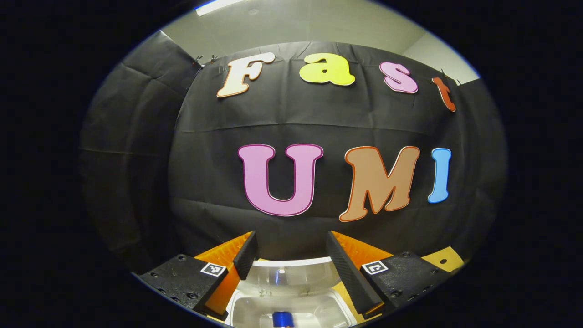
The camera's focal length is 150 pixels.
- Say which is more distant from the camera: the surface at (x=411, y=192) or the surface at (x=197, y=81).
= surface at (x=197, y=81)
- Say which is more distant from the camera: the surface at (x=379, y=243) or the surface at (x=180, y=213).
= surface at (x=180, y=213)
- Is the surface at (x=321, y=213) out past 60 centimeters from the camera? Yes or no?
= no
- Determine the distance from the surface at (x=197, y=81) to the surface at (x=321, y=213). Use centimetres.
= 96
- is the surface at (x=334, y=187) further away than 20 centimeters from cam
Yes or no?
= yes
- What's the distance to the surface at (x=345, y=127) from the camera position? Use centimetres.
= 43
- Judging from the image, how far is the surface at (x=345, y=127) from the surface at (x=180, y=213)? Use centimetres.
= 84
